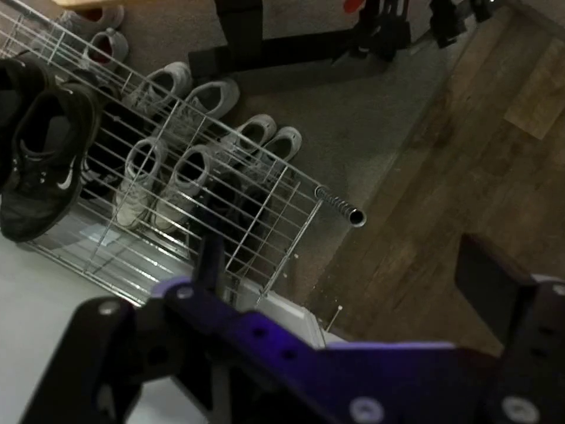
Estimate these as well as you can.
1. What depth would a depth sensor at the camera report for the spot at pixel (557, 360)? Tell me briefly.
Maybe 0.09 metres.
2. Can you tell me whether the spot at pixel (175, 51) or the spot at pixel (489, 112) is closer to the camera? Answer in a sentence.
The spot at pixel (175, 51) is nearer the lens.
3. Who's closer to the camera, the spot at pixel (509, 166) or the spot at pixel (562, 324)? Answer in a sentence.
The closer one is the spot at pixel (562, 324).
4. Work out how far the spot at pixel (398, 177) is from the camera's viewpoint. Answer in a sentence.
I'd estimate 1.43 metres.
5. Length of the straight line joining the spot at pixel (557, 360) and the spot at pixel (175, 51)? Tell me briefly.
Roughly 1.25 metres in a straight line.
